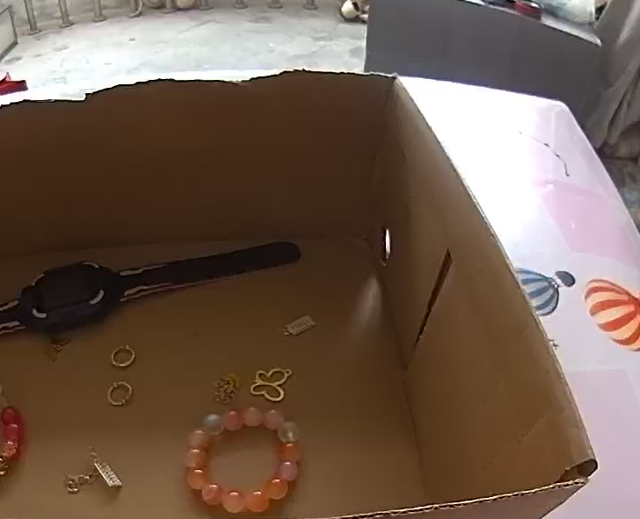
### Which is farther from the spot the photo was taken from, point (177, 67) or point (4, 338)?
point (177, 67)

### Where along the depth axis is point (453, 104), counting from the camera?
557 millimeters

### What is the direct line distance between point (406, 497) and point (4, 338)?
248 millimeters

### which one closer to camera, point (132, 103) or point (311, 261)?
point (132, 103)

